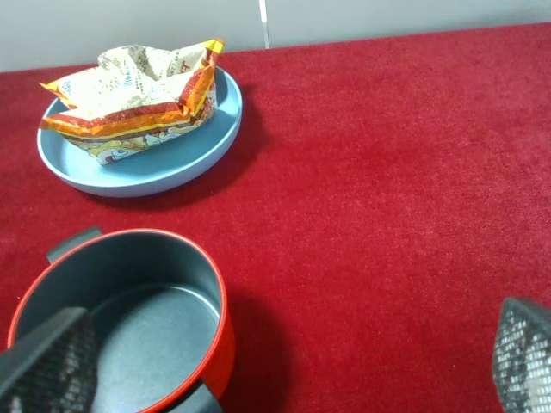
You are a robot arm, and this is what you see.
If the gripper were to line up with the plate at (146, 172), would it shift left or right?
left
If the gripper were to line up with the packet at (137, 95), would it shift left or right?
left
